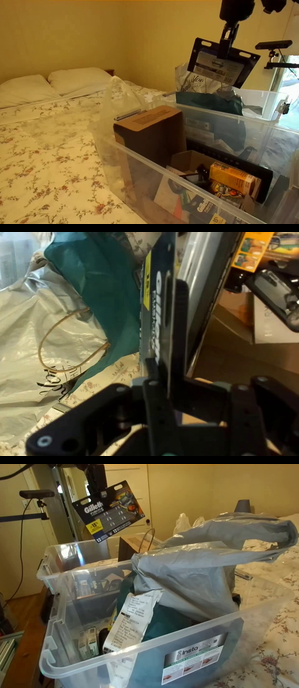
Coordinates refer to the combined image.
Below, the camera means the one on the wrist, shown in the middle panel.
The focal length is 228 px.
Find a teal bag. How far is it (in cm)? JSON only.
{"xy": [102, 284], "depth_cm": 36.9}
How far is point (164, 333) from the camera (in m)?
0.141
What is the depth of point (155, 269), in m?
0.161
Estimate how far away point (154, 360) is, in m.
0.161
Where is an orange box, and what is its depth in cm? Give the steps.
Location: (253, 250)
Edge pixels: (240, 243), (263, 254)
Size in pixels = √((263 - 240)² + (254 - 243)²) = 25 px
Physical size ≈ 4.5 cm
Distance from the camera = focal length × physical size / size in pixels = 228 × 4.5 / 25 = 41.0 cm
